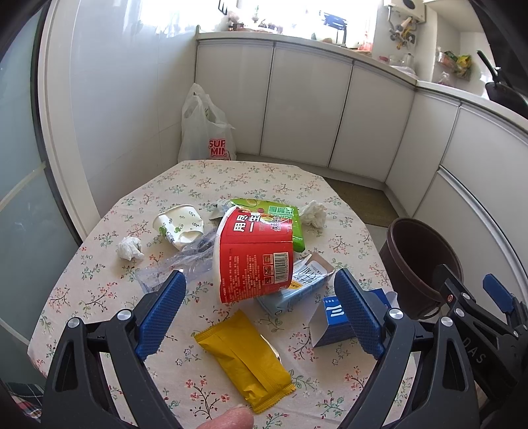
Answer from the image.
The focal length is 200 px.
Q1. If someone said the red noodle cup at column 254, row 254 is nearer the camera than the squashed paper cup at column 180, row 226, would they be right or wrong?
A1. right

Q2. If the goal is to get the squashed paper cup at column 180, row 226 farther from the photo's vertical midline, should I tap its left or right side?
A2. right

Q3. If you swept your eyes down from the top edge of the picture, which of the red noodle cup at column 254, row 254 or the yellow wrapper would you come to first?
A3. the red noodle cup

